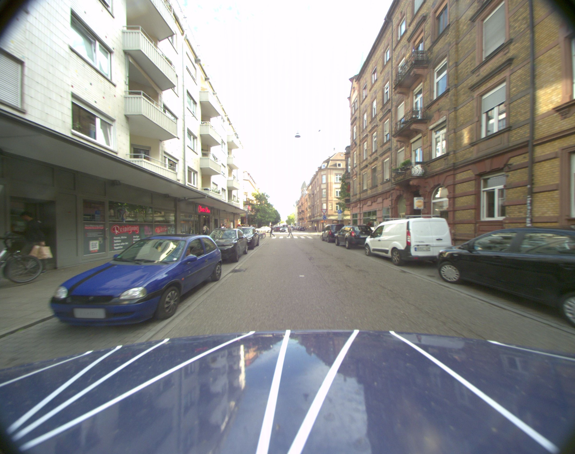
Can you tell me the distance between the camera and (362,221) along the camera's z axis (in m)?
23.5

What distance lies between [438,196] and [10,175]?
18.2 m

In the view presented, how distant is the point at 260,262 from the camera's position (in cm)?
958

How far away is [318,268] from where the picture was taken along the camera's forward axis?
790cm

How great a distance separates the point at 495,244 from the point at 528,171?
5879 millimetres

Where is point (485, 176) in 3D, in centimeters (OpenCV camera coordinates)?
(889, -240, 912)

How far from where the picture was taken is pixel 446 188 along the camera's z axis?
1102 centimetres

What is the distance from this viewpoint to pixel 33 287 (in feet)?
17.1

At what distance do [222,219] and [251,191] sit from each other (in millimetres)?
46119

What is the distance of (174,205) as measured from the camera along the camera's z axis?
44.5 ft

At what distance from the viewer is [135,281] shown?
337cm

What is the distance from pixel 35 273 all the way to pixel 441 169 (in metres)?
16.9

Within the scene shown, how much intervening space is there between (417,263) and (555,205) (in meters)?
4.88

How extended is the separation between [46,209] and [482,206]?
674 inches

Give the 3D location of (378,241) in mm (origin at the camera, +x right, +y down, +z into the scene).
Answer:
(4077, 577, 9205)

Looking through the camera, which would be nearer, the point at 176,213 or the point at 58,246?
the point at 58,246

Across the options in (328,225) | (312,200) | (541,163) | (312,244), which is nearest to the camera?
(541,163)

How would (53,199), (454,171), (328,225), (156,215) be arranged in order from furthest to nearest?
(328,225), (156,215), (454,171), (53,199)

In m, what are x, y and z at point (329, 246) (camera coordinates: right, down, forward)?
(3.51, 1.46, 17.12)

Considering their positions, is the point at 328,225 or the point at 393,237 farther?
the point at 328,225

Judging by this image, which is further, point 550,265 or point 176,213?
point 176,213

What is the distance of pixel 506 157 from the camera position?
818cm

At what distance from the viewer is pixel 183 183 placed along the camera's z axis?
13.9 m
